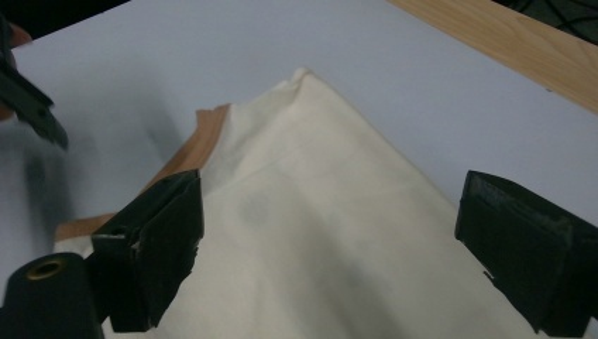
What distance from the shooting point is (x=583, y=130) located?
0.640ft

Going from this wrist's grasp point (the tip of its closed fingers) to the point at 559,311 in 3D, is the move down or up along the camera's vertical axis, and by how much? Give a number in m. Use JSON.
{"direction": "down", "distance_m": 0.022}

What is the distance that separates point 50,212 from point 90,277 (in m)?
0.21

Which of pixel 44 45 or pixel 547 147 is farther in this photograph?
pixel 44 45

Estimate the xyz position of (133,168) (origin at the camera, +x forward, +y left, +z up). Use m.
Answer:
(0.228, 0.123, 0.000)

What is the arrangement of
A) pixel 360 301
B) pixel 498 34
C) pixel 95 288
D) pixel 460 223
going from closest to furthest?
pixel 95 288 → pixel 460 223 → pixel 360 301 → pixel 498 34

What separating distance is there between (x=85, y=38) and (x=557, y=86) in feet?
1.53

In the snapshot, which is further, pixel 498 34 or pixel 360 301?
pixel 498 34

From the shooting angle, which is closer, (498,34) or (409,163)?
(409,163)

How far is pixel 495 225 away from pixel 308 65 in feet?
0.72

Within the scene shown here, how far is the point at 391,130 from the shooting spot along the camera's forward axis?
215mm

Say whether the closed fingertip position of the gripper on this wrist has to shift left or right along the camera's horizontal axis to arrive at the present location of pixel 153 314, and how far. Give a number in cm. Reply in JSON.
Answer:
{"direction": "left", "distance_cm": 4.0}

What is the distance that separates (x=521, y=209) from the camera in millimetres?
70

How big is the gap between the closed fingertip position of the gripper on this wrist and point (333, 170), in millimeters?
92

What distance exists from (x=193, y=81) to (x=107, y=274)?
24.3 cm

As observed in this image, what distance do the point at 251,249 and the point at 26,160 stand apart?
0.704 ft

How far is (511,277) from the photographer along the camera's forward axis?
7.3cm

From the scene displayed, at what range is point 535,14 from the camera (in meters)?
1.21

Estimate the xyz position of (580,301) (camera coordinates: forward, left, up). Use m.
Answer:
(0.061, -0.056, -0.026)

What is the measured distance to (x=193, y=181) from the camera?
86 mm

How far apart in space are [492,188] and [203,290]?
5.99 inches

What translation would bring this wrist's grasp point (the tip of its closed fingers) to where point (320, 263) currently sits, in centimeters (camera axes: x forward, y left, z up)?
(5.9, -0.4, -4.6)

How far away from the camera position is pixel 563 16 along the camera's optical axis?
118.5 cm

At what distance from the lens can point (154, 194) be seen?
0.252ft

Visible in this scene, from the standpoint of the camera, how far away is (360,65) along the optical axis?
25.7 centimetres

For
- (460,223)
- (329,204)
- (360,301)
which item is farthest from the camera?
(329,204)

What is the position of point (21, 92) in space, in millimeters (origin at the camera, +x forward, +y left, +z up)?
(133, 121, 33)
